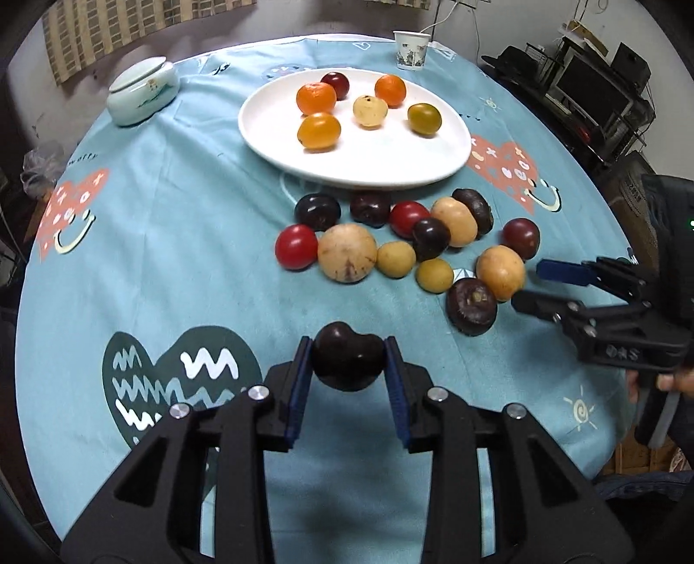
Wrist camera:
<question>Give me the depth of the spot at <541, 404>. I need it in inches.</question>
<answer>6.2 inches.</answer>
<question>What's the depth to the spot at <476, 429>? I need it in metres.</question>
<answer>0.063 metres.</answer>
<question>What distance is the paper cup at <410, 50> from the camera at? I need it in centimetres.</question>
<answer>35.4 centimetres.</answer>
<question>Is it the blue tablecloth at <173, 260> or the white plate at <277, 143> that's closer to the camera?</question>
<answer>The blue tablecloth.</answer>
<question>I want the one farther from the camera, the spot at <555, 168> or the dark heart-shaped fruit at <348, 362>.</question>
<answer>The spot at <555, 168>.</answer>
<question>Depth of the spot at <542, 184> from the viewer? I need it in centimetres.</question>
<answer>28.0 centimetres.</answer>
